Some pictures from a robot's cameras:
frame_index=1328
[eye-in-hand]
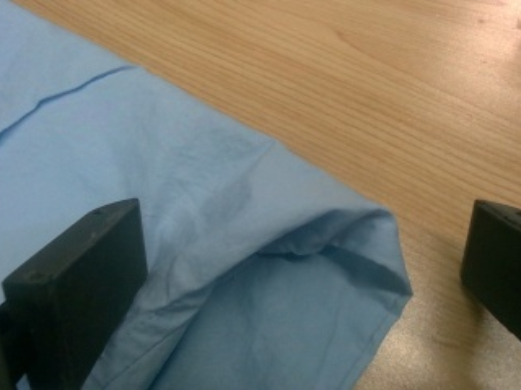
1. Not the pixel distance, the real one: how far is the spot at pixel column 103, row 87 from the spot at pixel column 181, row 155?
Roughly 4 centimetres.
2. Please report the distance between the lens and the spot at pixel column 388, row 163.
Close to 11 centimetres.
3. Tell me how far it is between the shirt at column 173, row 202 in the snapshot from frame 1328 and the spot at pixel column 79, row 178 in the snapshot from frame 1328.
Estimated: 3 centimetres.
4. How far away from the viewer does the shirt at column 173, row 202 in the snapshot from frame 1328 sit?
Close to 10 centimetres.
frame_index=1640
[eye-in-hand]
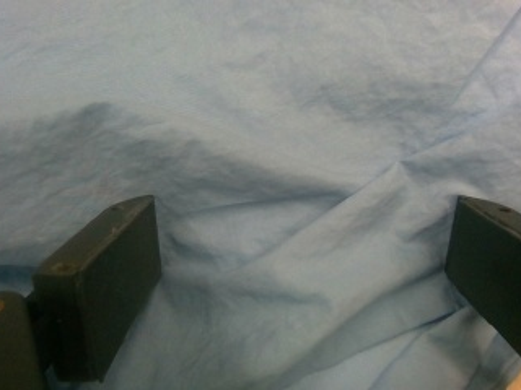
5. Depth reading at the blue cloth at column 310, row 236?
That's 10 centimetres.
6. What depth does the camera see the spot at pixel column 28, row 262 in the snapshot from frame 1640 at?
Approximately 9 centimetres.
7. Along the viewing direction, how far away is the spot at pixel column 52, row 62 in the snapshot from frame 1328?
Close to 13 centimetres.
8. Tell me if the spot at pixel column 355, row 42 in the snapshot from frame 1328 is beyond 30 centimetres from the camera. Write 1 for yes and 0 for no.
0
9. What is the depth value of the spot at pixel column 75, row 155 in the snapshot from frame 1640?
11 centimetres.
